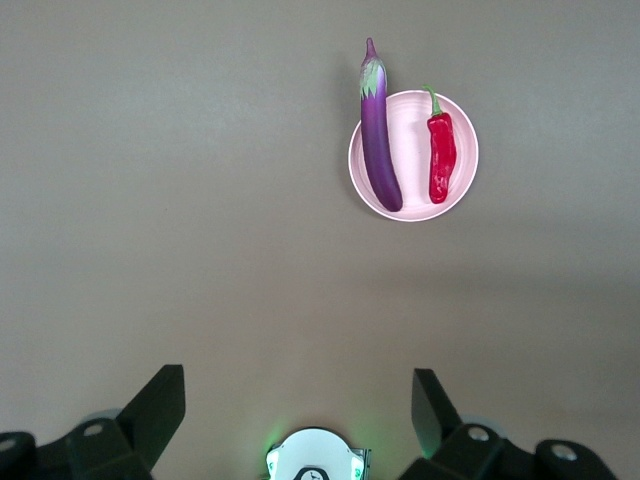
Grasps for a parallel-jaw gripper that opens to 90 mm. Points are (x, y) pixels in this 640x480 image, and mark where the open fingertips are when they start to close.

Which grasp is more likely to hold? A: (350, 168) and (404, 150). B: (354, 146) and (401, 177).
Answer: A

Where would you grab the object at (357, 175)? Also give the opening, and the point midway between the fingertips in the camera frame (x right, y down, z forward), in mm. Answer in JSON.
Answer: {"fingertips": [[418, 133], [460, 102]], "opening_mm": 76, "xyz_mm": [178, -194, 594]}

